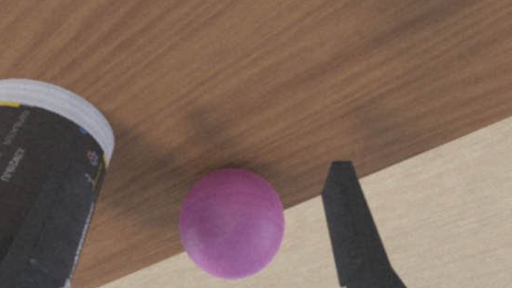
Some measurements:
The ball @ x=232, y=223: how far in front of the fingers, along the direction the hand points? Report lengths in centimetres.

1.4 centimetres

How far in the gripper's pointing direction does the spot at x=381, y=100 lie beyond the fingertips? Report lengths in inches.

2.4 inches

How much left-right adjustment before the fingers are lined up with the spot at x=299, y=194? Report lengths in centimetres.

Right: 5.0 centimetres

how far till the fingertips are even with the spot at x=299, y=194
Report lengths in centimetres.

5.7 centimetres

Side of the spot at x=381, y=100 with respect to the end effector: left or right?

Right

